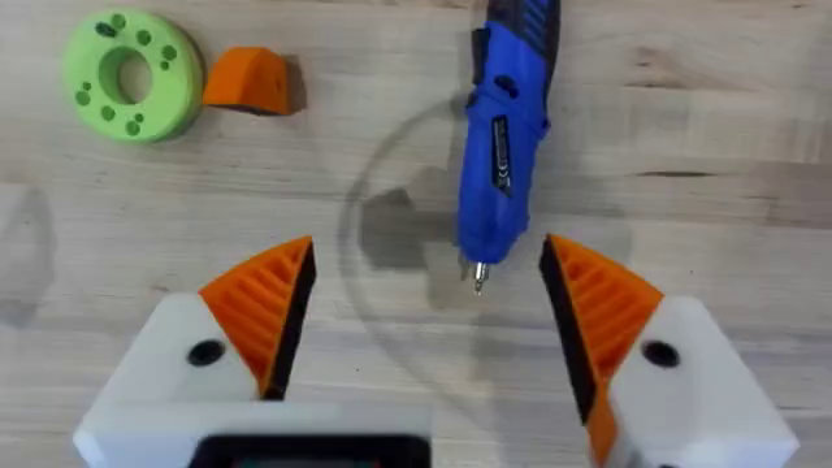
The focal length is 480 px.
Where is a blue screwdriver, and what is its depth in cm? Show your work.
Position in the image: (515, 43)
Edge pixels: (465, 142), (535, 148)
Apparent size = sqrt((535 - 465)^2 + (148 - 142)^2) = 70 px
Actual size: about 4.4 cm
Distance = focal length * actual size / apparent size = 480 * 4.4 / 70 = 30.2 cm
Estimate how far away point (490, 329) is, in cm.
36.0
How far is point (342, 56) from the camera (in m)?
0.33
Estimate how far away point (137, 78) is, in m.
0.34
